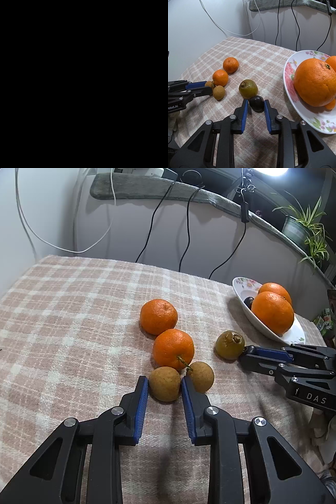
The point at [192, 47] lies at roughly 264 millimeters from the camera.
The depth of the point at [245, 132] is 106 millimeters.
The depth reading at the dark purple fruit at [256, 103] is 113 millimeters.
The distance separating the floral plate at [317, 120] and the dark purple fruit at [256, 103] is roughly 93 millimeters.
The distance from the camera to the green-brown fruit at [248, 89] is 123 millimeters.
